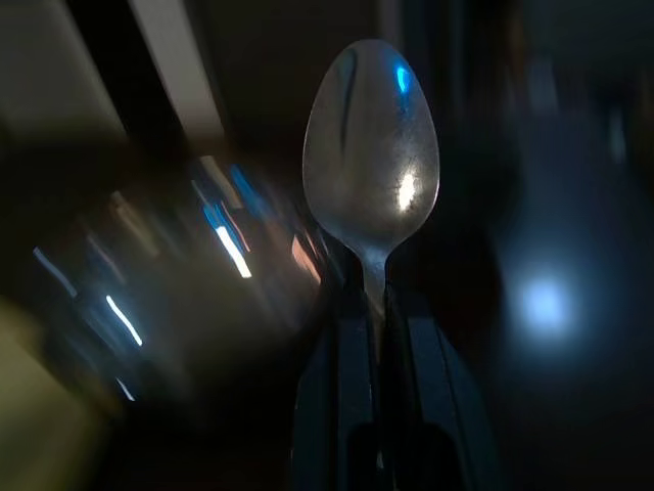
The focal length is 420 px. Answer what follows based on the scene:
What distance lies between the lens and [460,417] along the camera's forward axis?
6.5 centimetres

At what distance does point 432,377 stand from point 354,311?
0.078ft

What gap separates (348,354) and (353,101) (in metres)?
0.075

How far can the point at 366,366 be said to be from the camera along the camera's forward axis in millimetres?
74

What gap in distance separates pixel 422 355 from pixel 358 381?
0.013 metres

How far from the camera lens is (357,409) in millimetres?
66

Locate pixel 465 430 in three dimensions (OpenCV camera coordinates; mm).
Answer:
(22, 30, 64)

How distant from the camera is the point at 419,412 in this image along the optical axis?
66 millimetres

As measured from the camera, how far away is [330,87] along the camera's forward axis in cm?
12.3

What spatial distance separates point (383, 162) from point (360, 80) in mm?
25

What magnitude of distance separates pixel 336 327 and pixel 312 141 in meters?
0.064

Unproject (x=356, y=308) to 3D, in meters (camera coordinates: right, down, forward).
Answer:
(0.006, 0.015, 0.091)

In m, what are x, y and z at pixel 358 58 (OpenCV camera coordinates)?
(0.009, -0.053, 0.119)

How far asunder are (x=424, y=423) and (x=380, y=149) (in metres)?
0.076

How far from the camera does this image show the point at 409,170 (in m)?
0.117

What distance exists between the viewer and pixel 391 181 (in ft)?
0.383

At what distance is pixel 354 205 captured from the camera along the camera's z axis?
11.8 centimetres

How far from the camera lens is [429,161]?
11.8cm
